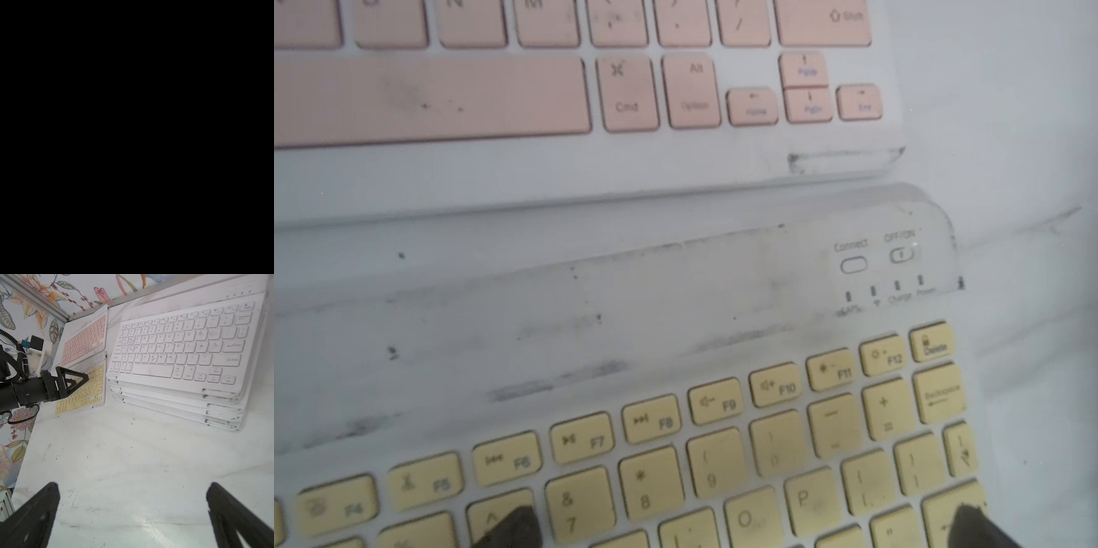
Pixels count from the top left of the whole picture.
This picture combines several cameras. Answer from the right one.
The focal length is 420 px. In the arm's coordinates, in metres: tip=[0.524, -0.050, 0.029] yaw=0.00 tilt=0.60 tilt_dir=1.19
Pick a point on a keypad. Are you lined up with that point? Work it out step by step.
Keypad: pixel (834, 423)
Where the gripper would land if it went straight down: (734, 506)
Error right in the image ~ 0.028 m
Error up in the image ~ 0.019 m
Image right, in the arm's axes = (cos(yaw), sin(yaw)) = (cos(0.00), sin(0.00)) = (1.000, 0.000)
Image up, in the arm's axes = (-sin(yaw), cos(yaw)) = (0.000, 1.000)
Move = error right * image right + error up * image up = 0.028 * (1.000, 0.000) + 0.019 * (0.000, 1.000) = (0.028, 0.019) m
Goal = tip + move = (0.524, -0.050) + (0.028, 0.019) = (0.552, -0.031) m
Distance to move = sqrt(0.028**2 + 0.019**2) = 0.034 m
Lined up (within 0.02 m)? 0.034 >= 0.02, so no
